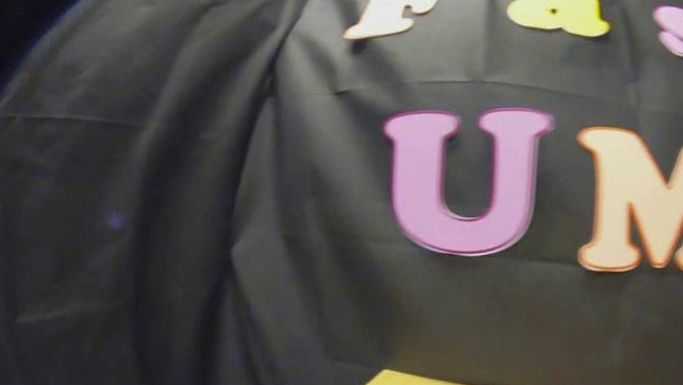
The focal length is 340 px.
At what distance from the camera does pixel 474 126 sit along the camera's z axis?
0.597m

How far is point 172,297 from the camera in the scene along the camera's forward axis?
0.651 meters

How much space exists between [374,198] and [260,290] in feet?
1.232

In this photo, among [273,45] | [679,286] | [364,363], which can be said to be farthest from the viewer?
[273,45]

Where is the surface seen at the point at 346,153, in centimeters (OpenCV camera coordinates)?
(0.7, -9.8, 74.8)

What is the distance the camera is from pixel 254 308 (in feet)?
2.535

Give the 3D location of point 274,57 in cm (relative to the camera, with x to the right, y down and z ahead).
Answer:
(-22.3, -45.0, 90.4)

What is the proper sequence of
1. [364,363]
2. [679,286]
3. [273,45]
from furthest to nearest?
[273,45], [364,363], [679,286]

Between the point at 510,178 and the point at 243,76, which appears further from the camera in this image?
the point at 243,76

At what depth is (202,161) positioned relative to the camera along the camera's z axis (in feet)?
2.460

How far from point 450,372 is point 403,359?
111 millimetres

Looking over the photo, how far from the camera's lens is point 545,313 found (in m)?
0.481

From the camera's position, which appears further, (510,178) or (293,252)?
(293,252)

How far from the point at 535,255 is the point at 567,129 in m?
0.276

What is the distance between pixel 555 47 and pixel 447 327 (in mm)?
701

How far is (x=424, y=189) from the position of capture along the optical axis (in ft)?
2.069

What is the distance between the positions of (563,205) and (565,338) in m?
0.287

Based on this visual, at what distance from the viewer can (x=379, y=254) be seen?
681 mm

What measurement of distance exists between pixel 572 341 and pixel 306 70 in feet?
3.101

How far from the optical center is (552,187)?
19.85 inches

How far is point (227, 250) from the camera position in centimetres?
78.0

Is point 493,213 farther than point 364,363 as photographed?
No

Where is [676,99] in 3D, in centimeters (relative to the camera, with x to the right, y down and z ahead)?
(60.3, -27.3, 39.2)
